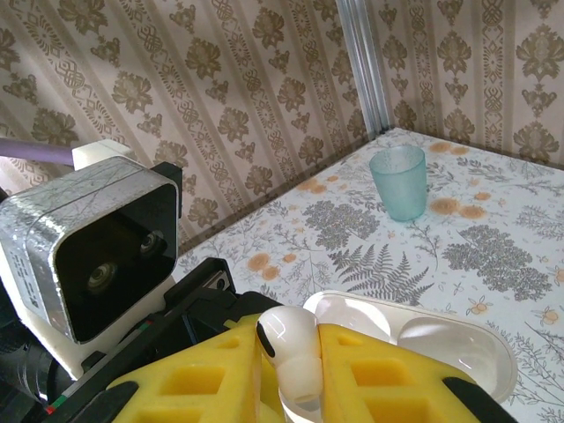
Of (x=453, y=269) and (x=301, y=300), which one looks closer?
(x=453, y=269)

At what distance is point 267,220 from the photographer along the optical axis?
0.663 meters

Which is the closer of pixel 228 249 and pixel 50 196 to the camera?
pixel 50 196

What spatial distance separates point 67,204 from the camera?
8.4 cm

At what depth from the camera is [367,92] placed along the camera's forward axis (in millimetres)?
793

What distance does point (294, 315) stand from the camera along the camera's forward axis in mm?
82

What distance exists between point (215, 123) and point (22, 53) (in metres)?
0.317

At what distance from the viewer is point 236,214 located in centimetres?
78.3

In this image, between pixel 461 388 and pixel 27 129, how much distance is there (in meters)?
0.689

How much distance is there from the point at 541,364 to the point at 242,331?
1.165ft

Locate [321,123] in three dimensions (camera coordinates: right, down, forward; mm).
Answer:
(84, -200, 790)

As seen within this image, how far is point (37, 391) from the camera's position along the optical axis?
0.143 meters

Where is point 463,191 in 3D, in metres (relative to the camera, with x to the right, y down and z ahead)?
(0.281, -0.031, 0.535)

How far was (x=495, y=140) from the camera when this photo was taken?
595 mm

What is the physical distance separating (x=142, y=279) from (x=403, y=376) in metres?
0.081

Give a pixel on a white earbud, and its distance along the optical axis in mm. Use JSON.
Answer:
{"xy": [295, 352], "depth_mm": 77}

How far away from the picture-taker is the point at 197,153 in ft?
2.274

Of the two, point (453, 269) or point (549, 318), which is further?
point (453, 269)
